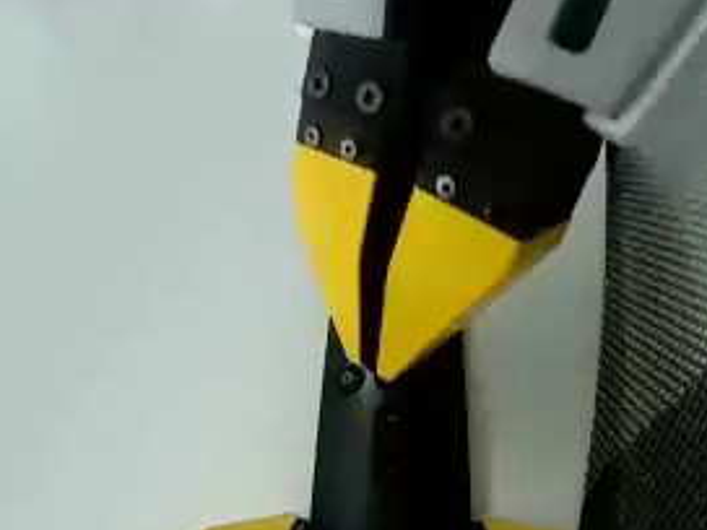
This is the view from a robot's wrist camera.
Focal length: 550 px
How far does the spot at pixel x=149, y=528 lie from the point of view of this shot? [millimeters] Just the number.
130
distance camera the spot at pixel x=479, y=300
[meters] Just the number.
0.098
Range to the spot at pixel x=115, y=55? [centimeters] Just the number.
31.1
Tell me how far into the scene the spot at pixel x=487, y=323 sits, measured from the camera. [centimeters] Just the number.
16.3
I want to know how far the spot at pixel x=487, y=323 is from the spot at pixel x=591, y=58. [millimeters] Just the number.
105
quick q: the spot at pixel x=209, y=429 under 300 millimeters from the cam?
yes
